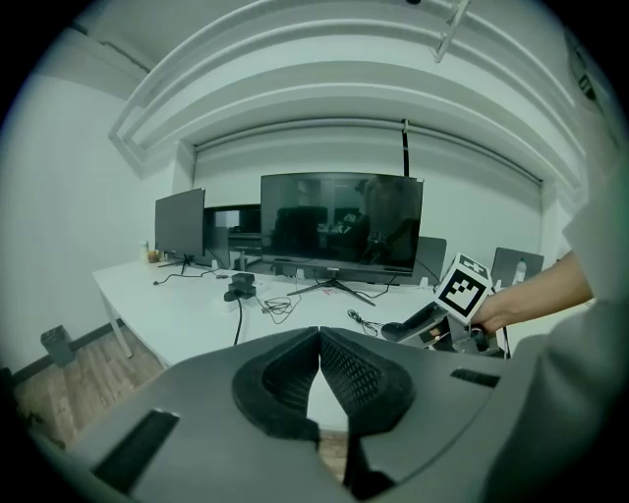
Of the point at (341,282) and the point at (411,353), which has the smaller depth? point at (411,353)
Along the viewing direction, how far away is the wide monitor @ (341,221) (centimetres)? 52.8
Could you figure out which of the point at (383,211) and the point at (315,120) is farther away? point at (315,120)
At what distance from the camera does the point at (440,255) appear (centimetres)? 60.1
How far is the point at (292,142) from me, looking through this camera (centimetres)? 91.0
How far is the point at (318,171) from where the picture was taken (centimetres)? 91.2
